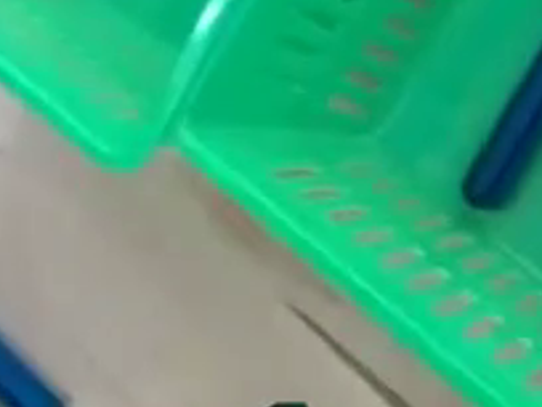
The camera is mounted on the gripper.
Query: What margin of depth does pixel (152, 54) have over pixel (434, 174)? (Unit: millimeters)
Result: Along the optical axis, pixel (152, 54) is offset behind pixel (434, 174) by 31 millimetres.
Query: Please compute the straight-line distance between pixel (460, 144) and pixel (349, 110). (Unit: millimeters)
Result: The direct distance between pixel (460, 144) and pixel (349, 110) works out to 27 millimetres.
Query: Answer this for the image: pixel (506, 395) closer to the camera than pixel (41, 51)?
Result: yes
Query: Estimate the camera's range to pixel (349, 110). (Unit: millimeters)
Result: The z-distance from the camera to pixel (349, 110) is 200 millimetres.
